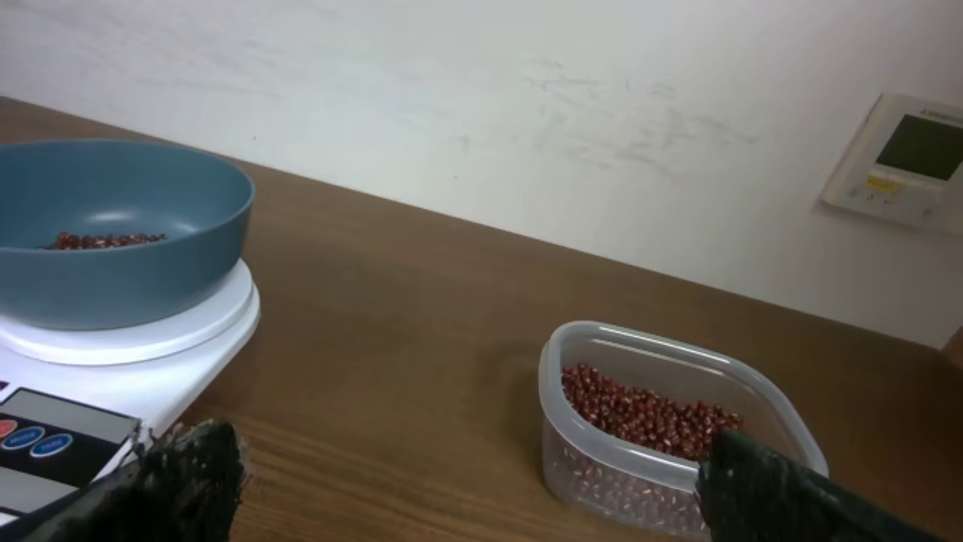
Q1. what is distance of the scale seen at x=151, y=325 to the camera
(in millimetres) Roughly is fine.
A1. 288 millimetres

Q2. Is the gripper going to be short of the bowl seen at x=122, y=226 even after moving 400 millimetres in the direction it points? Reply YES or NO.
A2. NO

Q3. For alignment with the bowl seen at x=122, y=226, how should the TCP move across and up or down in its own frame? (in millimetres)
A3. Left by 266 millimetres, down by 49 millimetres

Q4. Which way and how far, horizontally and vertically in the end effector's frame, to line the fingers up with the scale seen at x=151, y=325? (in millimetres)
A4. Left by 195 millimetres, down by 79 millimetres

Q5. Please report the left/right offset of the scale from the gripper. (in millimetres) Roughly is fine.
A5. Left by 195 millimetres

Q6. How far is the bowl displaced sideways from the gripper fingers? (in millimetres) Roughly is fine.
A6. Left by 266 millimetres

